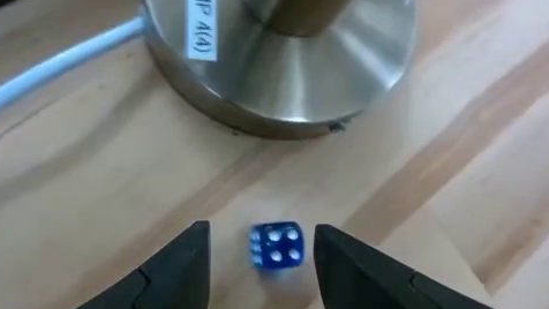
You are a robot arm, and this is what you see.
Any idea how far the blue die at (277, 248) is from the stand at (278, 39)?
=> 6.5 cm.
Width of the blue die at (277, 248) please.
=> 1.7 cm.
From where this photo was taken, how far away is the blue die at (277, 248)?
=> 11.3 cm.
